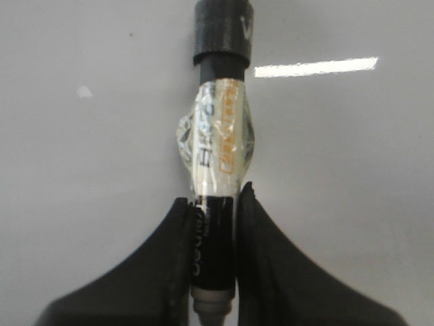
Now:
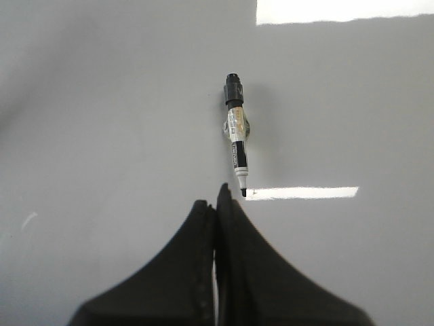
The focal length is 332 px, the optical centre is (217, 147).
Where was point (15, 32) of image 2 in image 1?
out of view
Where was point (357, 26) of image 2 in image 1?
out of view
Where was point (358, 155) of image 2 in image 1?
out of view
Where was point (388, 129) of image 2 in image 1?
out of view
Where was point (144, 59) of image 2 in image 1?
out of view
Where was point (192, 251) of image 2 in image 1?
on the gripper
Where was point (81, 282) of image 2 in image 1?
out of view
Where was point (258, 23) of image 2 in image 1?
out of view
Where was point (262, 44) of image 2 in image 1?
out of view
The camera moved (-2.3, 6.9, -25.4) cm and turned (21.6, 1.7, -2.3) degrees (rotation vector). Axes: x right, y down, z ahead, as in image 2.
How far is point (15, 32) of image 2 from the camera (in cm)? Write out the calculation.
Same point in image 1: out of view, so can't triangulate
Estimated depth: about 41.8 cm
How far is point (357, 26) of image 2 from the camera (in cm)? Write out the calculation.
Same point in image 1: out of view, so can't triangulate
Estimated depth: about 40.7 cm
